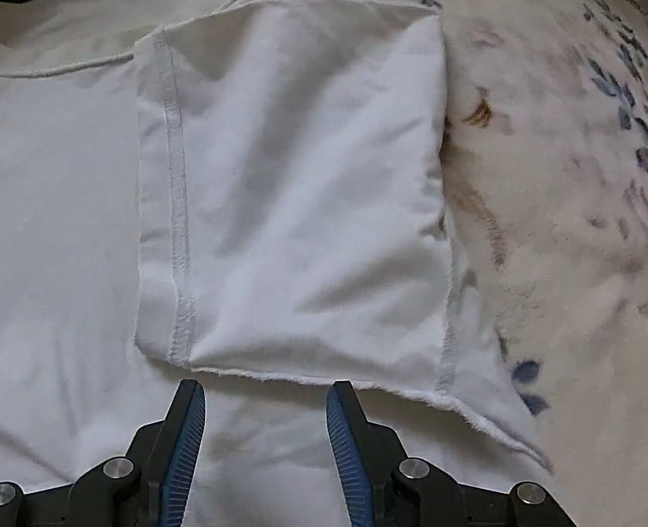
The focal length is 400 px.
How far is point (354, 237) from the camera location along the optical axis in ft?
0.44

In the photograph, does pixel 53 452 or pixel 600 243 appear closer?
pixel 53 452

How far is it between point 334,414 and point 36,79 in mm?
195

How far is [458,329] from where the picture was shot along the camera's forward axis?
12.8 cm

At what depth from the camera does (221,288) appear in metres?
0.13

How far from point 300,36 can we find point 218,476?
17.2cm

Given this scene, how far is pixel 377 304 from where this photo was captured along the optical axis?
0.13 meters

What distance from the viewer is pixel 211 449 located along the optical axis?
11.7 cm

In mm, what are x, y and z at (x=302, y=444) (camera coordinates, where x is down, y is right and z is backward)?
(59, -6, -123)

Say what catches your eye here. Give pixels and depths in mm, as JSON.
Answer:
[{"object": "white T-shirt", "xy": [6, 211], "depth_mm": 125}, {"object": "floral blanket", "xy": [593, 211], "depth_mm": 183}]

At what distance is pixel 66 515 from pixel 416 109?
0.565ft

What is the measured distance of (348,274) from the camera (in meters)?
0.13

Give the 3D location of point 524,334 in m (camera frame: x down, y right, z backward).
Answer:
(0.028, 0.085, -0.154)

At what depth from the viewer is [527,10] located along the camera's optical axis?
0.747 ft

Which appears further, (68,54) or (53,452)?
(68,54)

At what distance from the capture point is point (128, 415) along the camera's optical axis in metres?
0.12

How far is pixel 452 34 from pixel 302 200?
0.15m
